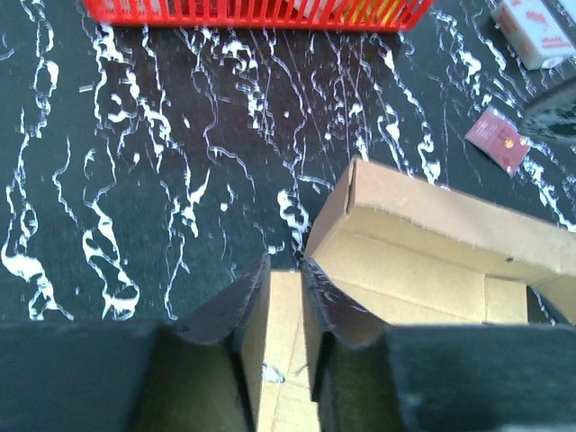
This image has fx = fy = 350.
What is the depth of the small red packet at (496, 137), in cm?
40.8
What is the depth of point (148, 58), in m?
0.358
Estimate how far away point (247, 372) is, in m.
0.070
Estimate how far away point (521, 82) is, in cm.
47.7
